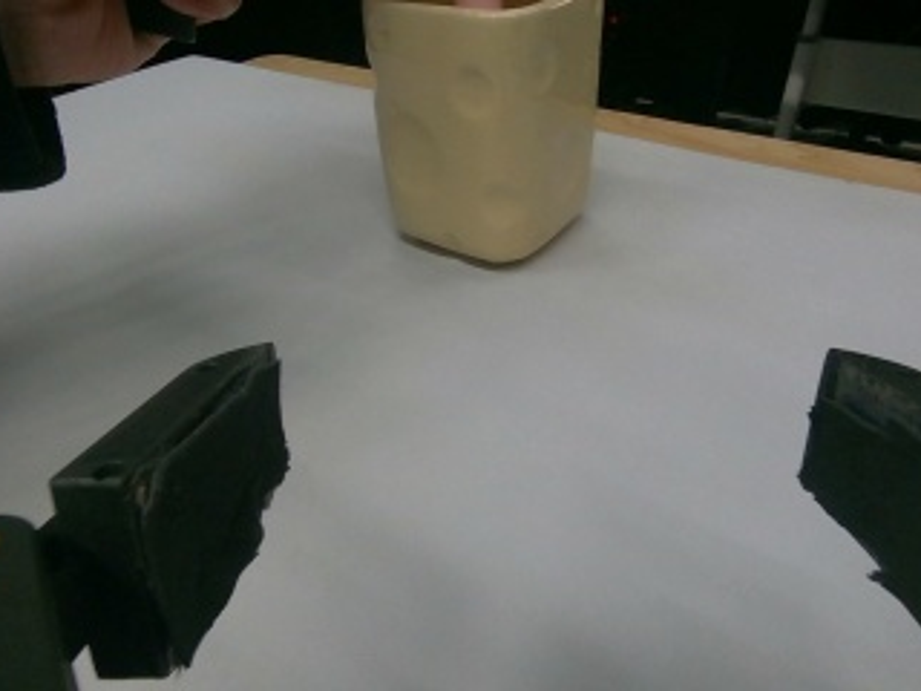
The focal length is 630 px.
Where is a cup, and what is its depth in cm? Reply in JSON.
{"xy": [487, 73], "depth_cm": 23.4}
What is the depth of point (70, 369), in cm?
25.1
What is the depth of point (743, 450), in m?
0.205
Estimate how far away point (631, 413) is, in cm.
22.0
